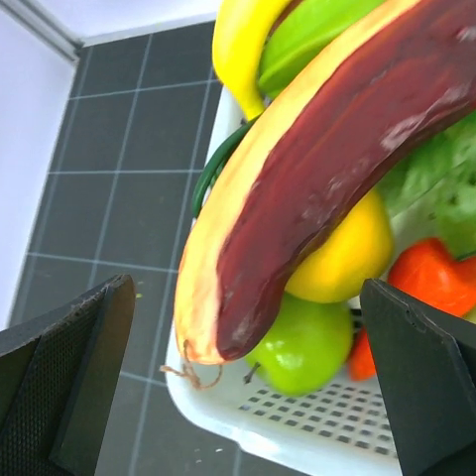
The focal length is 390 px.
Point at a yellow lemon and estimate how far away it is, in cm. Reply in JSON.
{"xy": [356, 253], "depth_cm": 19.3}
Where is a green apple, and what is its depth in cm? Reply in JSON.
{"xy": [302, 351], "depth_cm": 22.8}
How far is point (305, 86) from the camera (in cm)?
19.9
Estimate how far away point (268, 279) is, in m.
0.184
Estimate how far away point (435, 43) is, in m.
0.174
